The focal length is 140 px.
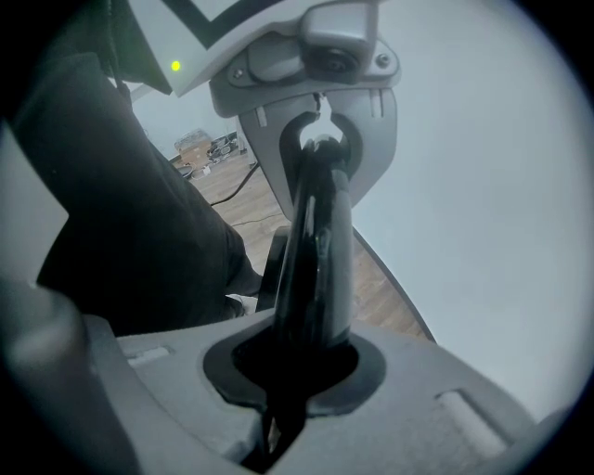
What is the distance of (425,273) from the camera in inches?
25.44

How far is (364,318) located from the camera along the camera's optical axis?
85.7 centimetres

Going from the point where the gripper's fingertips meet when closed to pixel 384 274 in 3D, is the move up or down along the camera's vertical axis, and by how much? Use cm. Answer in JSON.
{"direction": "down", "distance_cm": 22.5}

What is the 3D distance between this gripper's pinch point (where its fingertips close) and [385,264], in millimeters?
1087

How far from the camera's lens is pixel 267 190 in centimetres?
129.8

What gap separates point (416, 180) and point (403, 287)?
0.76m

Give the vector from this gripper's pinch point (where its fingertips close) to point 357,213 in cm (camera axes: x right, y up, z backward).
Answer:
(45.9, 24.0, -88.4)

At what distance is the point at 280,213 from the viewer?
46.84 inches

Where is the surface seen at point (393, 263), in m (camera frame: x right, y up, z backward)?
(0.685, -0.178, -0.872)

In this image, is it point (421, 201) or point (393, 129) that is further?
point (421, 201)

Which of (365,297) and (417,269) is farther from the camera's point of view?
(365,297)

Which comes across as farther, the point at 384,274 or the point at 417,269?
the point at 384,274

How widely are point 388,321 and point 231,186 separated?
199.1 centimetres

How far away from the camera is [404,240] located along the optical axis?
71.7 cm

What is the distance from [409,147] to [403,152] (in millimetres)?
40

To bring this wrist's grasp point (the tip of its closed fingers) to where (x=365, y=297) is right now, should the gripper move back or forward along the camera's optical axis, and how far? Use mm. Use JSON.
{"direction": "forward", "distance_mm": 815}

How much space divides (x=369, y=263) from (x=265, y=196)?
42.48 inches

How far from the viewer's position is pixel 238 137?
1589 millimetres

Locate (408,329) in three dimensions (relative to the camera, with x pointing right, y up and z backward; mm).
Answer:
(851, -694, -789)

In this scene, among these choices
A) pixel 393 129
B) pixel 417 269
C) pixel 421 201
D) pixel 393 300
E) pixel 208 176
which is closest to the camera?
pixel 393 129

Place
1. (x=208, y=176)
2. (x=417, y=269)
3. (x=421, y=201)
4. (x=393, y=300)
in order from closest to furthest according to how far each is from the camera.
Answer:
(x=421, y=201)
(x=417, y=269)
(x=393, y=300)
(x=208, y=176)

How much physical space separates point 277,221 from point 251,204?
0.33m

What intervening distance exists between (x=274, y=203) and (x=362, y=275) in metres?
0.95

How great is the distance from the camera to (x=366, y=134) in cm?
6.1

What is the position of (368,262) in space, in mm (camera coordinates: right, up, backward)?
(560, -184, -1034)

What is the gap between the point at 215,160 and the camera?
1714 millimetres

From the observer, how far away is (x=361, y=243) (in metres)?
1.09
